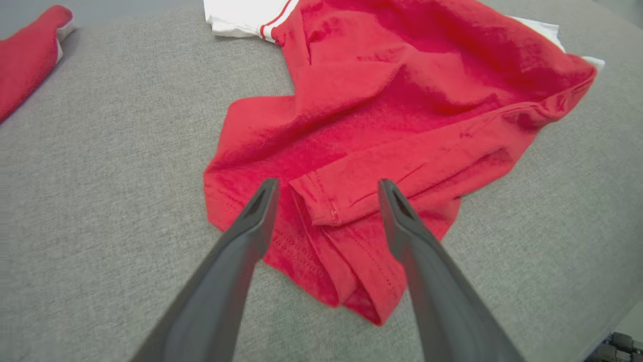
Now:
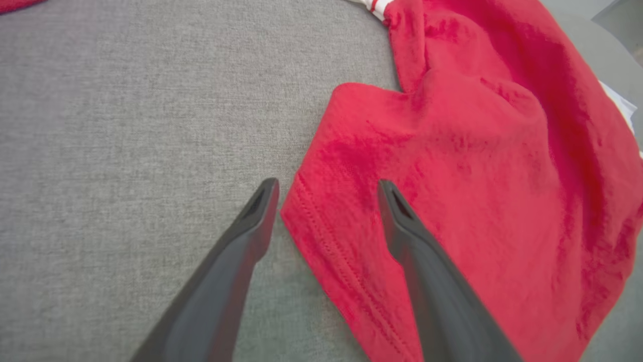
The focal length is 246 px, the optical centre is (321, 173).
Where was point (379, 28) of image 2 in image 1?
[274, 50]
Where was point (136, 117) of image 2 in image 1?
[75, 187]
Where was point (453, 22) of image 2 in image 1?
[334, 20]
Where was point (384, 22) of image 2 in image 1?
[276, 43]
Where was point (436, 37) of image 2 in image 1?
[324, 38]
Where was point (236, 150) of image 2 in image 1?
[157, 188]
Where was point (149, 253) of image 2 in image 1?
[97, 290]
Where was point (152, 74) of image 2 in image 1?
[85, 151]
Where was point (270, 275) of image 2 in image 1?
hidden
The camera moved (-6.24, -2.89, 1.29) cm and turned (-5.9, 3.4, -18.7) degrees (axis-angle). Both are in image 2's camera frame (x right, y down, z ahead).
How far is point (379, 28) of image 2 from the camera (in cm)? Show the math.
Same point in image 1: (274, 50)
Lens distortion: small
Corrected for the turn = (274, 50) rotated by (5.9, -3.4, 18.7) degrees = (305, 4)
Shift in x = 305 - 379 = -74 px
Pixels from centre = 305 - 321 = -16 px
Depth = (focal length * move right - pixels from centre * move ahead) / shift = (246 * (-6.24) - (-16) * 1.29) / (-74) = (-1535.04 - (-20.64)) / (-74) = -1514.4 / (-74) = 20.5 cm
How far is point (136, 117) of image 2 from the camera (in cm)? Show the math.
Same point in image 1: (75, 187)
Lens distortion: too large to triangulate
Depth ≈ 12.7 cm
